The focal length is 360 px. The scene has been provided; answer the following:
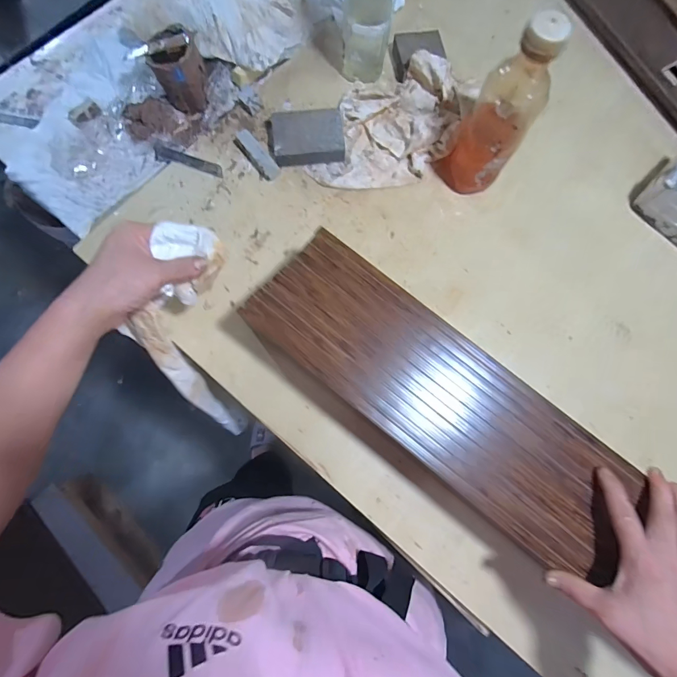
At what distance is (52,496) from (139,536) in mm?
286

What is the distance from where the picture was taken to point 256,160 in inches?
19.63

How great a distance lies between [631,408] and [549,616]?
27.2cm

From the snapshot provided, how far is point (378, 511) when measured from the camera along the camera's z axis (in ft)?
1.41

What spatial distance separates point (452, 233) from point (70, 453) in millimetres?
1337

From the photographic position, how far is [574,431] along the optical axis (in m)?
0.37

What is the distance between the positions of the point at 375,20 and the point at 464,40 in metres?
0.19

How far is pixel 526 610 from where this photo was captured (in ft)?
1.35

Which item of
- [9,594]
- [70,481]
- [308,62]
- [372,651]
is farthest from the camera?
[70,481]

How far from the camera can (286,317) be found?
0.39 meters

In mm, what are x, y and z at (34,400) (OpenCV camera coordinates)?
(-238, 49, 286)

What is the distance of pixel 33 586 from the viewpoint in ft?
3.11

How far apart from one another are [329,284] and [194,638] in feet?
1.01

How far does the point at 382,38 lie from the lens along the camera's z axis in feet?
1.63

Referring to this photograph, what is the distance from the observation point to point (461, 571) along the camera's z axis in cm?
41.6

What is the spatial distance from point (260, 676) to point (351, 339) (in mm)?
270

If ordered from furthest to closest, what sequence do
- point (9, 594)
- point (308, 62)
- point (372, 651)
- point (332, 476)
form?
1. point (9, 594)
2. point (308, 62)
3. point (332, 476)
4. point (372, 651)

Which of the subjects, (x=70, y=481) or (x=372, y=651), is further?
(x=70, y=481)

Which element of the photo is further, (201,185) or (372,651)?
(201,185)

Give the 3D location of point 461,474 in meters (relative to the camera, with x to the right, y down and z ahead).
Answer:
(0.124, 0.137, 0.360)

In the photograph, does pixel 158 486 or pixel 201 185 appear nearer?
pixel 201 185

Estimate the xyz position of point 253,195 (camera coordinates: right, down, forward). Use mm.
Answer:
(-118, -199, 508)

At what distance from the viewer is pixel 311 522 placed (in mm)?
389
